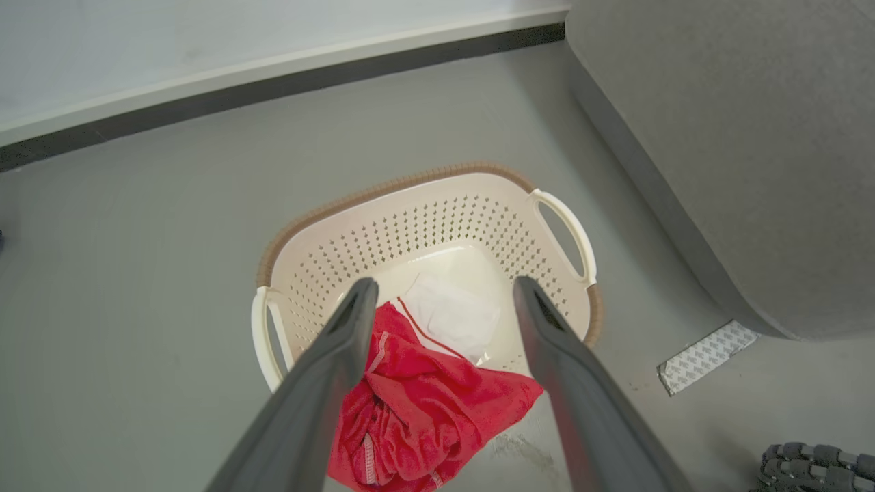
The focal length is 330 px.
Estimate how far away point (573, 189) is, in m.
0.549
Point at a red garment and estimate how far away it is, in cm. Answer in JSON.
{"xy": [429, 405], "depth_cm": 28.8}
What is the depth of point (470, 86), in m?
0.607
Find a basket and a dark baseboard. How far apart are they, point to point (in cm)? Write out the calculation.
Basket: pixel (448, 223), depth: about 43.9 cm
Dark baseboard: pixel (484, 43), depth: about 61.4 cm
Gap across the image: about 36.5 cm
Depth gap = 61.4 - 43.9 = 17.5 cm
Distance = sqrt(gap across the image^2 + depth gap^2) = sqrt(36.5^2 + 17.5^2) = 40.5 cm
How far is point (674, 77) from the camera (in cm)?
37.6
